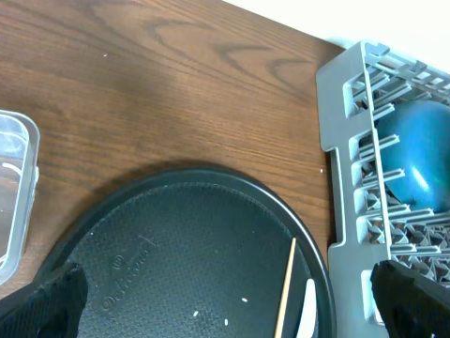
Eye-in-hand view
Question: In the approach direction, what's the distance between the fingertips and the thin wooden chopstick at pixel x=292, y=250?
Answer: 26.0 cm

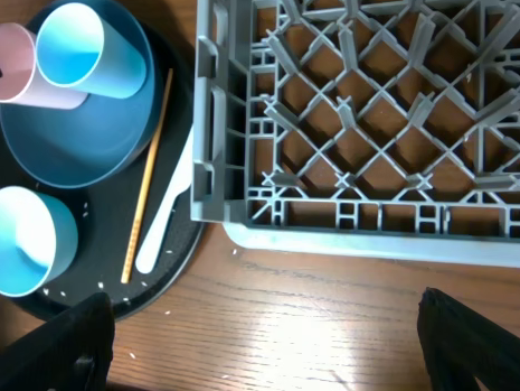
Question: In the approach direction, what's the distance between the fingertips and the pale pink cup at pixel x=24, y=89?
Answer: 27.5 cm

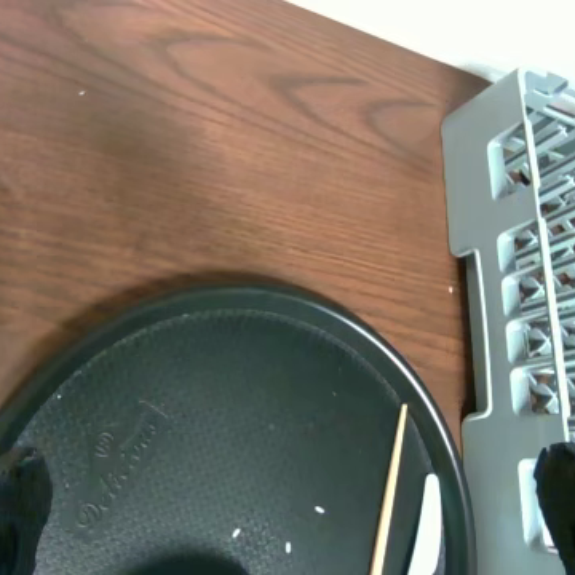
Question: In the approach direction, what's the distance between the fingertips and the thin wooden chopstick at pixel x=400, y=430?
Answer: 25.6 cm

